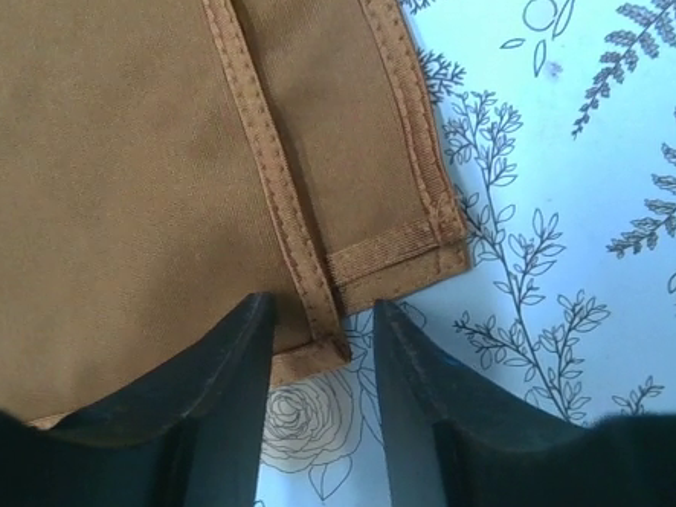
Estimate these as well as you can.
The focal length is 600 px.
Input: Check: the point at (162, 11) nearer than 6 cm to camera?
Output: No.
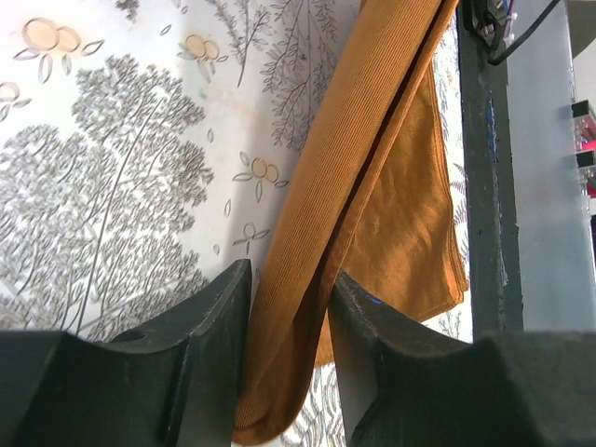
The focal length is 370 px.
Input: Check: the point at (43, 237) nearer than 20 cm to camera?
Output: Yes.
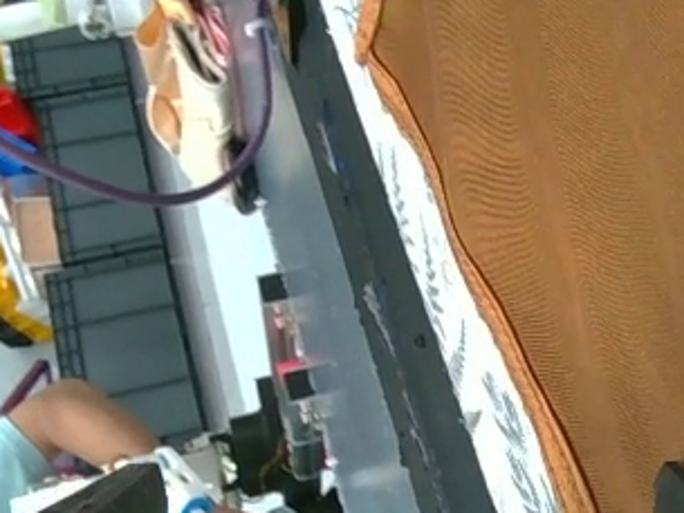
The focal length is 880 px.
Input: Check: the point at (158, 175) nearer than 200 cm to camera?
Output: No.
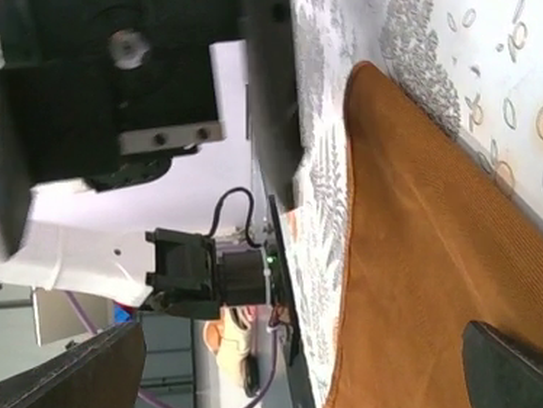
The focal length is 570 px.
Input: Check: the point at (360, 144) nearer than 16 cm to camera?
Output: No.
